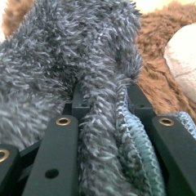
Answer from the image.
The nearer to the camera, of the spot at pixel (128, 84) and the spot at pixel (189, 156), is the spot at pixel (189, 156).
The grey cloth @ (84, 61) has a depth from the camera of four inches.
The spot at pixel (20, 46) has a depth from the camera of four inches.
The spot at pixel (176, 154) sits two inches from the camera.
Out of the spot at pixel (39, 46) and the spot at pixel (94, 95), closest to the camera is the spot at pixel (94, 95).
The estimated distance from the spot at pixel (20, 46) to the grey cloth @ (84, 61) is two inches.
